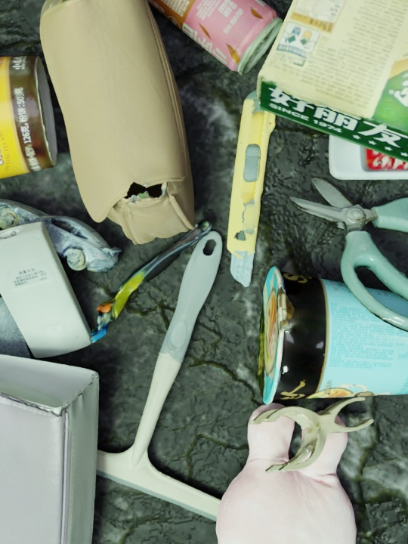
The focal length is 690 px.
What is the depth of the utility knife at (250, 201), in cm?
60.2
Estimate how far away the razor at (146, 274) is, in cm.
59.5
